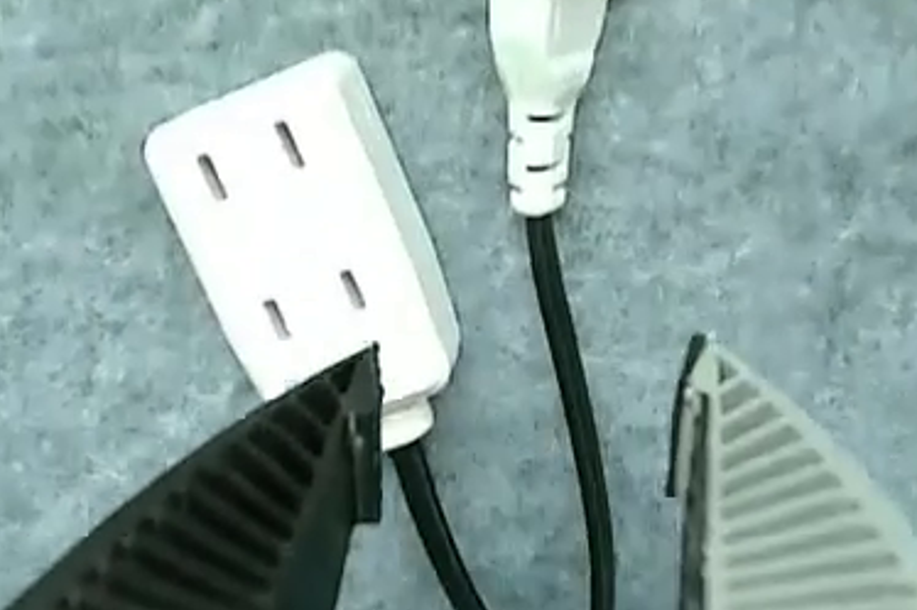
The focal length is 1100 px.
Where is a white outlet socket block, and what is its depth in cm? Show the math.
Position in the image: (285, 197)
Edge pixels: (217, 311), (422, 224)
Span in pixels = √((422 − 217)² + (311 − 224)²) = 223 px
True span ≈ 3.2 cm
Distance from the camera = focal length × true span ÷ span in pixels = 1100 × 3.2 ÷ 223 = 15.8 cm
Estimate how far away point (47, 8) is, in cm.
16.7
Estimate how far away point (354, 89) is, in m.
0.15
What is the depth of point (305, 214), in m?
0.15
